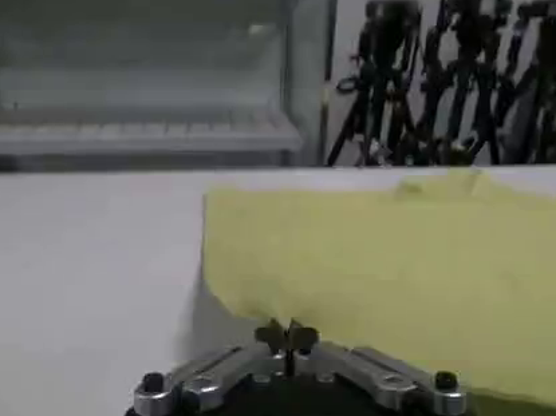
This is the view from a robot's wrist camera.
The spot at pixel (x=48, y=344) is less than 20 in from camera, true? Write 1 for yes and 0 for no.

1

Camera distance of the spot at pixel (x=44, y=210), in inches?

21.0 in from the camera.

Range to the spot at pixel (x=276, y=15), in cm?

Roughly 137.8 cm.

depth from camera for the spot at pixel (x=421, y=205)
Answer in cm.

Its depth is about 57.3 cm.

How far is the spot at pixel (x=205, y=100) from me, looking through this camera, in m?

Depth: 1.437 m.

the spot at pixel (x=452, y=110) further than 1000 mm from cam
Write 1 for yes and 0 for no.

1

